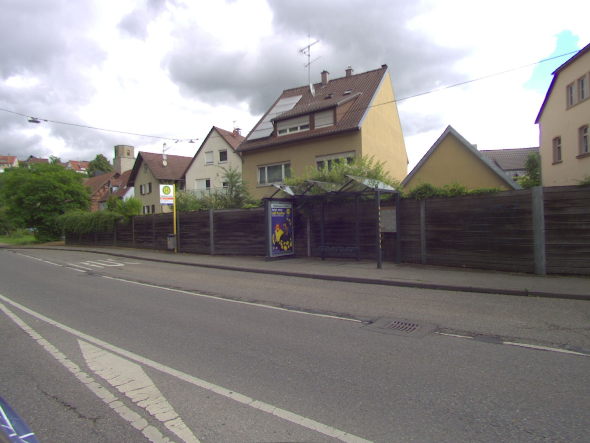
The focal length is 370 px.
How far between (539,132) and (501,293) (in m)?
24.7

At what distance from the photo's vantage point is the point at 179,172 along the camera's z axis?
44.0 meters

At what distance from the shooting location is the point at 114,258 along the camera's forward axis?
19.9 metres

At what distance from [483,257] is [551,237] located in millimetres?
1612

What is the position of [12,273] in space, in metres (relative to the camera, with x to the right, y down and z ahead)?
(-11.16, 1.99, 14.36)

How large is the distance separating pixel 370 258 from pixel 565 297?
20.9 ft

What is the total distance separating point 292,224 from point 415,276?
615 cm

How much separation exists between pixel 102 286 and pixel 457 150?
1723cm

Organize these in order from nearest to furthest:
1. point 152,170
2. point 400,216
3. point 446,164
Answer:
point 400,216
point 446,164
point 152,170

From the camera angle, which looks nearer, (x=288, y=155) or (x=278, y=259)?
(x=278, y=259)

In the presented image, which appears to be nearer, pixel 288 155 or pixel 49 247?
pixel 288 155

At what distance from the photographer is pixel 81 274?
46.0 ft

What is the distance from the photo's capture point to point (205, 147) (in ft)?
123

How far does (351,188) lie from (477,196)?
3.81 m

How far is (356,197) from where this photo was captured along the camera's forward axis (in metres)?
13.0

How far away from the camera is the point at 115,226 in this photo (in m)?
24.9

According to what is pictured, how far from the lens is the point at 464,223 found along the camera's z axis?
405 inches

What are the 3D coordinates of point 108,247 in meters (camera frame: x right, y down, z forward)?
(-13.16, 1.79, 25.73)

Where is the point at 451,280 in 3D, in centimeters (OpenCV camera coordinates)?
(363, 133, 864)

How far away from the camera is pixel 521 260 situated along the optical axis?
362 inches

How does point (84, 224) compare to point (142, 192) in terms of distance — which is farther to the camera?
point (142, 192)

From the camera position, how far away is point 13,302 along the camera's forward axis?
8009mm

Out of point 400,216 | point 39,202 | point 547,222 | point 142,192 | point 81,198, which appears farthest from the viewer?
point 142,192
